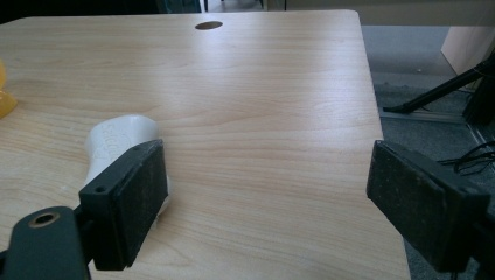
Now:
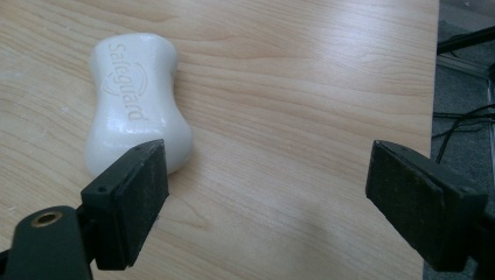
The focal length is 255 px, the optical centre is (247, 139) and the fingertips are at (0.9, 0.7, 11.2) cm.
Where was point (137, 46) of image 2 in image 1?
[123, 123]
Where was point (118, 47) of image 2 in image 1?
[108, 126]
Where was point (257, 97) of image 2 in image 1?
[229, 150]
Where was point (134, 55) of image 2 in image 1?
[121, 129]
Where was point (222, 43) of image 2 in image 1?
[197, 117]
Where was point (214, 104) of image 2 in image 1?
[192, 161]
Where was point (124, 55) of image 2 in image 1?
[113, 131]
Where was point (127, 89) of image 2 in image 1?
[114, 152]
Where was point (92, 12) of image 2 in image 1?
[92, 114]
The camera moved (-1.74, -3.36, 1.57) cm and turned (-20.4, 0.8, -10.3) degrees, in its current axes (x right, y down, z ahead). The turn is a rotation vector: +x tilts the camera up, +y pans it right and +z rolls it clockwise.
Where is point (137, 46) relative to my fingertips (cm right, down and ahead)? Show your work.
Match in image 1: (123, 123)
Lens distortion: small
With the camera's turn undone = (123, 123) rotated by (20.4, -0.8, 10.3) degrees = (119, -1)
Shift in y = -1 - 46 = -47 px
Pixels from centre = -1 - 139 = -140 px
Depth = (focal length · move down - pixels from centre · move ahead) / shift = (255 · (-3.36) - (-140) · 1.57) / (-47) = (-856.8 - (-219.8)) / (-47) = -637 / (-47) = 13.6 cm
Right of the camera = (x - centre x) · depth / focal length = (137 - 247) · 13.6 / 255 = -5.9 cm
Down from the camera = (y - centre y) · depth / focal length = (46 - 139) · 13.6 / 255 = -5.0 cm
From the fingertips = (right, down, depth) - fingertips = (-5.9, -5.0, 13.6) - (0.9, 0.7, 11.2) = (-6.8, -5.7, 2.4) cm
Would the fingertips close on that exact spot? no
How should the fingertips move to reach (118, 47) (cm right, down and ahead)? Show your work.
Match in image 1: (108, 126)
Lens distortion: small
With the camera's turn undone = (108, 126) rotated by (20.4, -0.8, 10.3) degrees = (102, 0)
Shift in y = 0 - 47 = -47 px
Pixels from centre = 0 - 139 = -139 px
Depth = (focal length · move down - pixels from centre · move ahead) / shift = (255 · (-3.36) - (-139) · 1.57) / (-47) = (-856.8 - (-218.23)) / (-47) = -638.57 / (-47) = 13.6 cm
Right of the camera = (x - centre x) · depth / focal length = (118 - 247) · 13.6 / 255 = -6.9 cm
Down from the camera = (y - centre y) · depth / focal length = (47 - 139) · 13.6 / 255 = -4.9 cm
From the fingertips = (right, down, depth) - fingertips = (-6.9, -4.9, 13.6) - (0.9, 0.7, 11.2) = (-7.8, -5.6, 2.4) cm
Would the fingertips close on that exact spot? no
